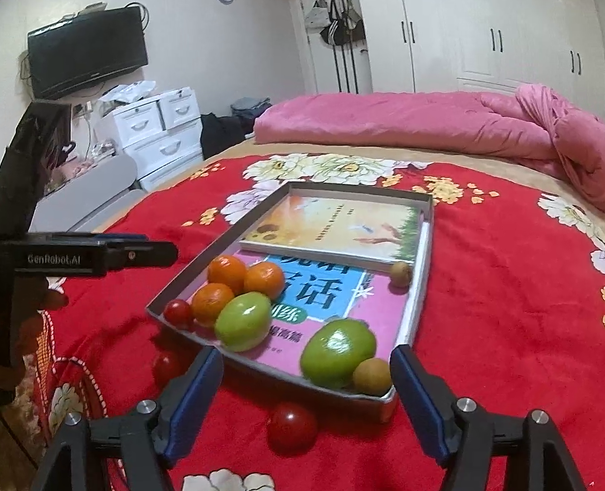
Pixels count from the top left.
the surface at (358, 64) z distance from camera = 2.74 metres
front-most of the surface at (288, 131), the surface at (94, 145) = the surface at (288, 131)
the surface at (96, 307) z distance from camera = 0.29 metres
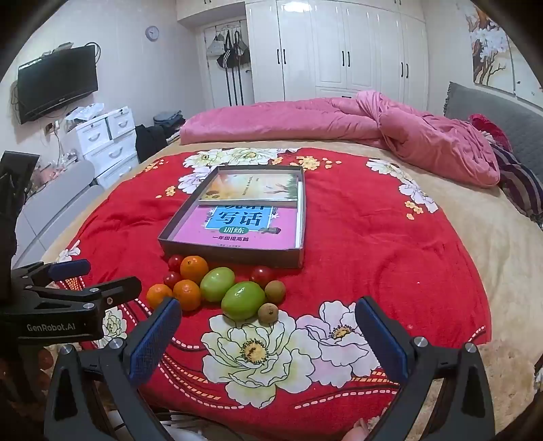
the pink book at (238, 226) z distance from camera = 0.36 metres
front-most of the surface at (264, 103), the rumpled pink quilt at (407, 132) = the rumpled pink quilt at (407, 132)
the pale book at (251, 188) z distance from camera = 0.45 metres
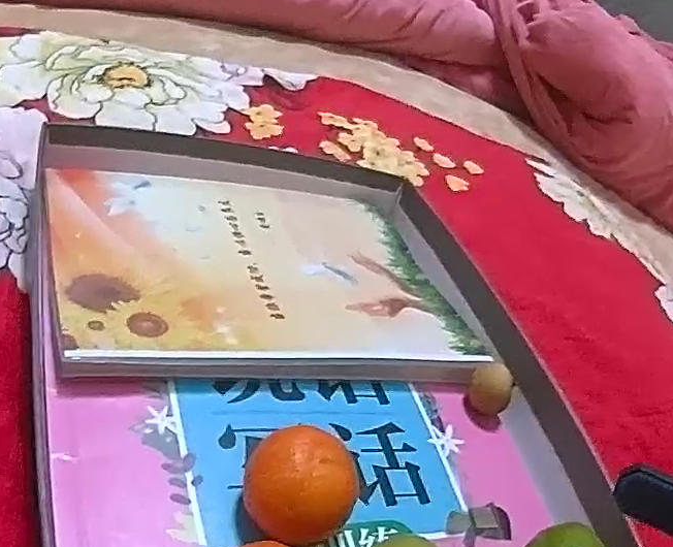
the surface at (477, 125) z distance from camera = 0.70 metres
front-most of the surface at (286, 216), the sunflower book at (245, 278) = the sunflower book at (245, 278)
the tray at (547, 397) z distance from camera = 0.29 metres
